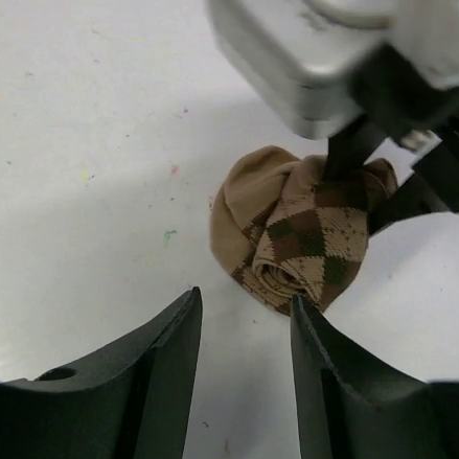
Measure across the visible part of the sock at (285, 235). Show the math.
Physical span ~ 8.6 cm
Endpoints: (256, 299), (322, 156)
Apparent span = sqrt((322 - 256)**2 + (299 - 156)**2) = 157 px
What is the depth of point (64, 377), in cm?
7.1
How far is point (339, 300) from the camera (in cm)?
24.4
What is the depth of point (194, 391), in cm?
19.2
